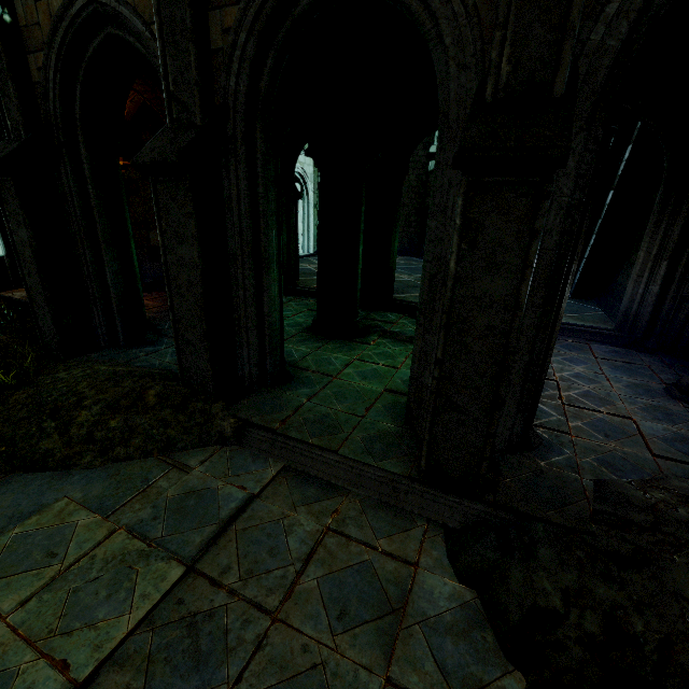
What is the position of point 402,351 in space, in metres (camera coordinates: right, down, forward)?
(1.08, 0.13, 6.45)

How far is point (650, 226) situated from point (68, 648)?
9.97 m

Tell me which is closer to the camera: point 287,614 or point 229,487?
point 287,614

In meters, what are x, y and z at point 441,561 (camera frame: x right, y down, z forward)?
(0.80, 1.79, 2.84)

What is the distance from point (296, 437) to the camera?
394cm

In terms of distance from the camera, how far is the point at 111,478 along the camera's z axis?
350cm

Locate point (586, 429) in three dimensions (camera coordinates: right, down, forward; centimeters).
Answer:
(304, 106, 433)

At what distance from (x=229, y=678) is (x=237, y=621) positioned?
0.31 metres

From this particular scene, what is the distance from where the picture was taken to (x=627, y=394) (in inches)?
207

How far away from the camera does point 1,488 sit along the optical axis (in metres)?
3.33

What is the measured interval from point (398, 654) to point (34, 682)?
2145mm

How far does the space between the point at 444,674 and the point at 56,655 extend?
7.86ft

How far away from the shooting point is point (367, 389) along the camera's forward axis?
5102 mm

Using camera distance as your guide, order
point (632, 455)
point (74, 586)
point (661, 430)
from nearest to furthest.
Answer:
point (74, 586)
point (632, 455)
point (661, 430)

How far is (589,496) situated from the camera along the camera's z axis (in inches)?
128

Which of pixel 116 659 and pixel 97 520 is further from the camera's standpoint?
pixel 97 520

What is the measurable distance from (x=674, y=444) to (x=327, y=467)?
4.10 metres

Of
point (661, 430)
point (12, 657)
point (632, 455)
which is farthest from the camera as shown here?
point (661, 430)

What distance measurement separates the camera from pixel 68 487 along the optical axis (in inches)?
133

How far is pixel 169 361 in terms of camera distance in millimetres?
5746

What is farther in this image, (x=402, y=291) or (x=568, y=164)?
(x=402, y=291)

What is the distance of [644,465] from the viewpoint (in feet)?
12.2

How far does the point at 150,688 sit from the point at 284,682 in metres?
0.78
